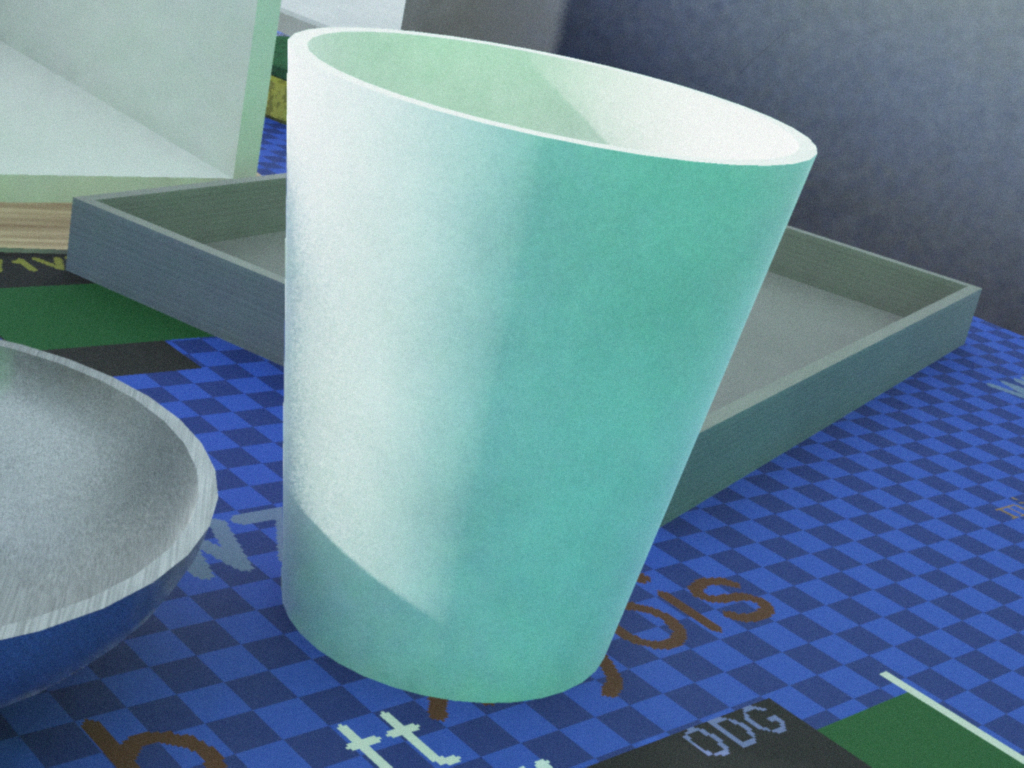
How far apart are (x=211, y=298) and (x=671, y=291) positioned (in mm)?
197

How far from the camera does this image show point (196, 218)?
451mm

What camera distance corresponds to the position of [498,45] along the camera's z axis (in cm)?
28.6

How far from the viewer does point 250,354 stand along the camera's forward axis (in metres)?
0.386

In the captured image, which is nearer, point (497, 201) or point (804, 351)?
point (497, 201)

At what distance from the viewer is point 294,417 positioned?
0.824 ft

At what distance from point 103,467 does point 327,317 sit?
2.37 inches

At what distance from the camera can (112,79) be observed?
1.879ft

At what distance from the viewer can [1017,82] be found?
69.7 cm

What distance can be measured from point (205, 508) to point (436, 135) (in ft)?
0.227

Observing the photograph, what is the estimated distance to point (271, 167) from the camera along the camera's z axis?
0.579 meters

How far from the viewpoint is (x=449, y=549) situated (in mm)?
239

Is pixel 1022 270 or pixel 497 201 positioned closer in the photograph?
pixel 497 201

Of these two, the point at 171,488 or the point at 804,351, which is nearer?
the point at 171,488

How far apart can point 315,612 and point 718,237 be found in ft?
0.313

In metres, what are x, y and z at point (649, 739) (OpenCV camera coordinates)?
(0.023, 0.060, 0.254)

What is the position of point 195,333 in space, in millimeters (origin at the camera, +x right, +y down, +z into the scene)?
(-83, -13, 392)
